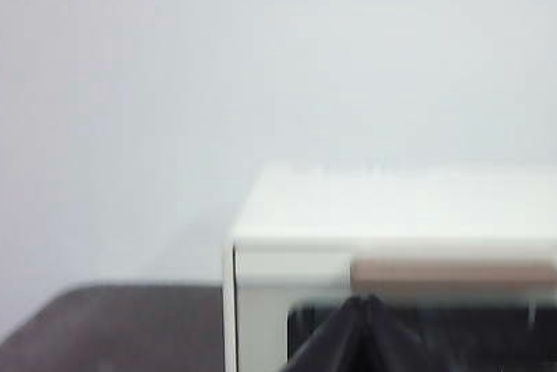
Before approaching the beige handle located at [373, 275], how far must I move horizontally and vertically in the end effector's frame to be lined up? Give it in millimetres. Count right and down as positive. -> (7, 111)
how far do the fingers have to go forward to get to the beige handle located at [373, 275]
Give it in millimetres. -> 233
